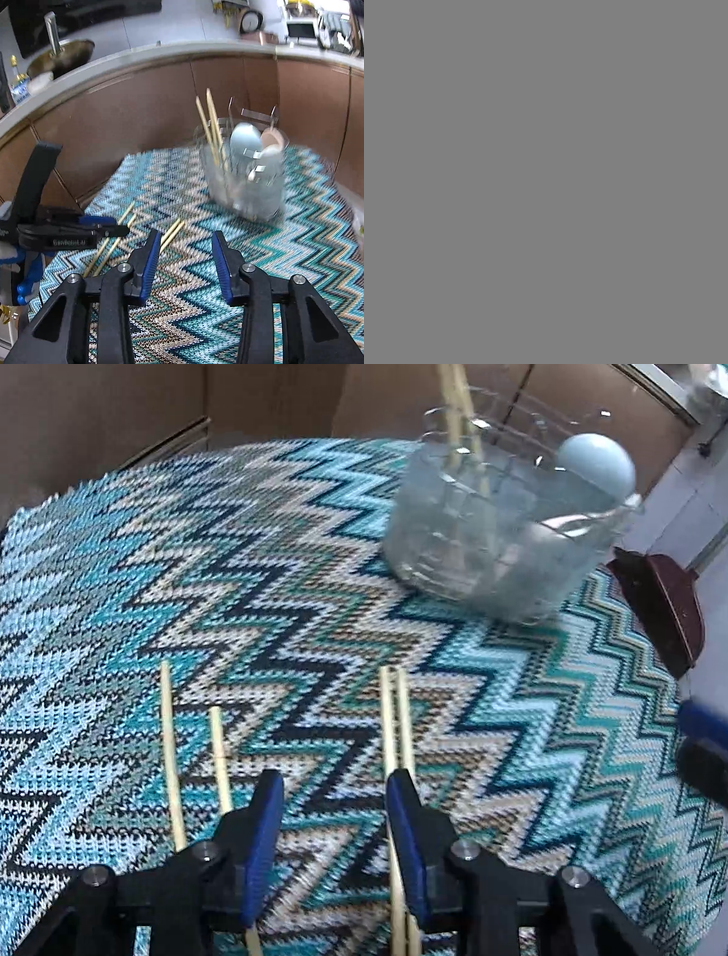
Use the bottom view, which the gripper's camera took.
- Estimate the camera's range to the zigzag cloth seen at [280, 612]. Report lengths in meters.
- 0.224 m
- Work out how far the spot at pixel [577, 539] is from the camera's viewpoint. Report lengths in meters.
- 0.193 m
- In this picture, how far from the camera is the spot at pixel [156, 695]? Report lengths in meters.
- 0.179 m
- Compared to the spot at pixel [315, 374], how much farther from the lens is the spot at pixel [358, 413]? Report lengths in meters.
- 0.234 m
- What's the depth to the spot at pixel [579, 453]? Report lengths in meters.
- 0.155 m
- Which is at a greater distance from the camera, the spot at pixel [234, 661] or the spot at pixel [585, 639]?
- the spot at pixel [585, 639]
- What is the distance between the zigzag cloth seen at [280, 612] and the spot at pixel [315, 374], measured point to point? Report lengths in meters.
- 0.783 m
